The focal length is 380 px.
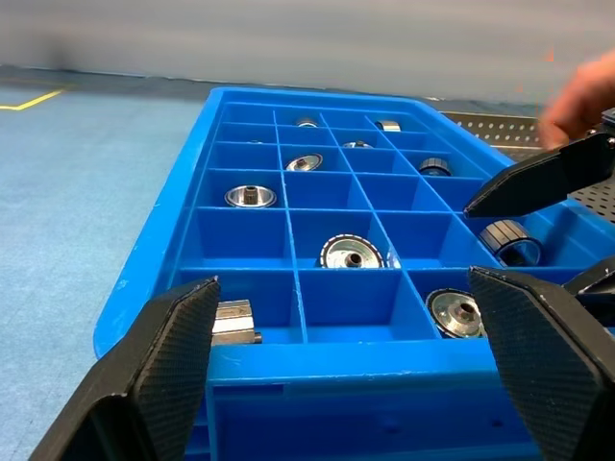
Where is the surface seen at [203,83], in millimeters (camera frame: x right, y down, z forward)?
(-179, -257, 640)

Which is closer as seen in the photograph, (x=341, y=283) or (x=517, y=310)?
(x=517, y=310)

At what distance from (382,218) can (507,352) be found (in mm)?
144

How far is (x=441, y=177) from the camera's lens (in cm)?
27.9

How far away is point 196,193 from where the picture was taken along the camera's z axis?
211 mm

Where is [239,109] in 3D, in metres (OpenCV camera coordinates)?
(-0.071, -0.129, 0.392)

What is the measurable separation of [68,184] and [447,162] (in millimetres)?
316

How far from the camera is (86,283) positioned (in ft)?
0.677

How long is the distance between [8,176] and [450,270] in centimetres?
34.1

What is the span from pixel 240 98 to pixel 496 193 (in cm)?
28.5

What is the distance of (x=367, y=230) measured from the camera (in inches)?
8.91

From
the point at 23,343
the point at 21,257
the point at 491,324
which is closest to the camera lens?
the point at 491,324

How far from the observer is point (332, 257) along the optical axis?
19.3 cm

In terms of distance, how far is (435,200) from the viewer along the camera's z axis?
0.249 m

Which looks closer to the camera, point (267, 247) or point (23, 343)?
point (23, 343)

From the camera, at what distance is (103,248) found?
0.236 meters

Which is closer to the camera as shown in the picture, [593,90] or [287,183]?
[593,90]

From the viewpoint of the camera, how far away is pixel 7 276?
205mm

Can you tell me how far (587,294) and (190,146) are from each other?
216 mm

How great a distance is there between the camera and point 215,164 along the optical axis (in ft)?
0.962

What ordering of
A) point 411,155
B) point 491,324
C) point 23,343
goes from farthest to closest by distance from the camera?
point 411,155
point 23,343
point 491,324

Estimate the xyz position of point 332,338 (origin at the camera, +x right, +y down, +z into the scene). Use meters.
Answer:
(0.012, 0.050, 0.182)

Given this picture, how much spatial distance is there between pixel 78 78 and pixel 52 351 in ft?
1.916
